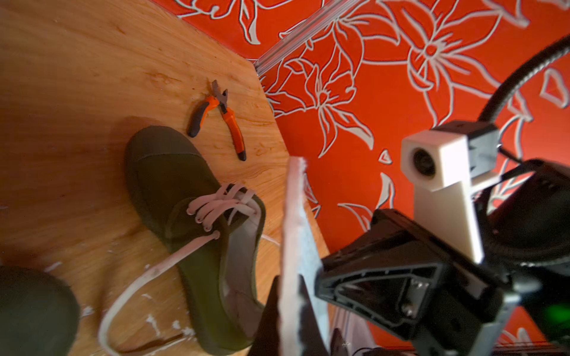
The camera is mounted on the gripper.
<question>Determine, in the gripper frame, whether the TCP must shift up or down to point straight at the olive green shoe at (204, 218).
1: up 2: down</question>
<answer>2</answer>
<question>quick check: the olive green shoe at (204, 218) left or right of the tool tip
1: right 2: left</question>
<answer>2</answer>
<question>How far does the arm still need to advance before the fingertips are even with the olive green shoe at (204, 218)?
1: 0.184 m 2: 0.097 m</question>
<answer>2</answer>
